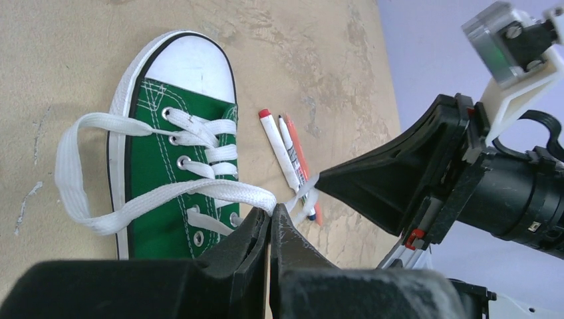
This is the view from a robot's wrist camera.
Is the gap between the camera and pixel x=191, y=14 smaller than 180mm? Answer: Nope
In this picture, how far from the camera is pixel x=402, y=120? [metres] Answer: 0.652m
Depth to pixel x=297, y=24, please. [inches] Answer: 15.0in
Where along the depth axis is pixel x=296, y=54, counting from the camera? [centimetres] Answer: 37.2cm
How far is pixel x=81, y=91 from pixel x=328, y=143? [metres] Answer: 0.297m
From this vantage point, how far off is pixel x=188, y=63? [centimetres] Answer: 20.3cm
